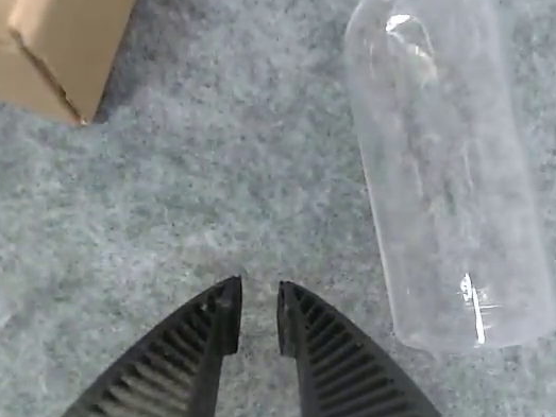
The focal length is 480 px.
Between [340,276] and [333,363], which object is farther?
[340,276]

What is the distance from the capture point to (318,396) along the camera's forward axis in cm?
9.3

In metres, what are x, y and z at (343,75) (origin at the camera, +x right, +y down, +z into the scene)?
(0.021, -0.042, 0.152)

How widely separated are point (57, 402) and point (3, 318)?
0.027 meters

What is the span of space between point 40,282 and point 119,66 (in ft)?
0.214

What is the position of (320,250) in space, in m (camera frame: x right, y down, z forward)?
(0.013, 0.013, 0.146)

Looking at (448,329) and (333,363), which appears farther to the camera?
(448,329)

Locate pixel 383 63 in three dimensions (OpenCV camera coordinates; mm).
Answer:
(34, -47, 155)

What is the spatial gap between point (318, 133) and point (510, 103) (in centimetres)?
6.8

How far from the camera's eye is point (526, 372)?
0.499ft

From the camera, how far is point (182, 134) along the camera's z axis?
14.3 cm

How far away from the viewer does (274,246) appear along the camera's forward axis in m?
0.144

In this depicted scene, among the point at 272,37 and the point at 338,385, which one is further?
the point at 272,37

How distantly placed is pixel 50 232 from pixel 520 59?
0.159m

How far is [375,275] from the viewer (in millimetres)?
147

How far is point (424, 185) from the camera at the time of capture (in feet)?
0.501

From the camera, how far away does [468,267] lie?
0.152 m

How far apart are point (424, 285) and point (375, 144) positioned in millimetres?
47

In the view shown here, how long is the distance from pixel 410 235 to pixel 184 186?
72 mm

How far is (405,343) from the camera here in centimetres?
14.7

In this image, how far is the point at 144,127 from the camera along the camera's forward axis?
14.2 cm
